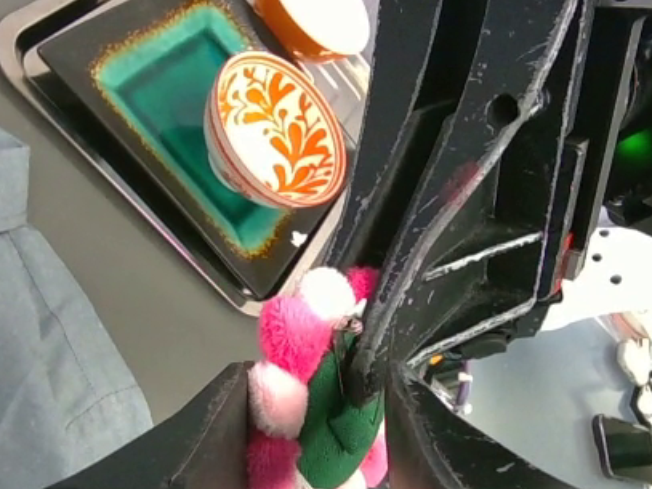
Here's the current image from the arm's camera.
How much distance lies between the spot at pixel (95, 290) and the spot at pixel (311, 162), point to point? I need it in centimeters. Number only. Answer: 19.1
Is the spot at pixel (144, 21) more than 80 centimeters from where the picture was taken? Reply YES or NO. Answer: NO
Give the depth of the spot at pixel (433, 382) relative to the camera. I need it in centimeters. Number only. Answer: 56.4
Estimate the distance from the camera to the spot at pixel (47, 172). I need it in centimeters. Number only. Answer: 38.2
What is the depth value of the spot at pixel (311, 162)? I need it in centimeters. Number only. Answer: 48.3
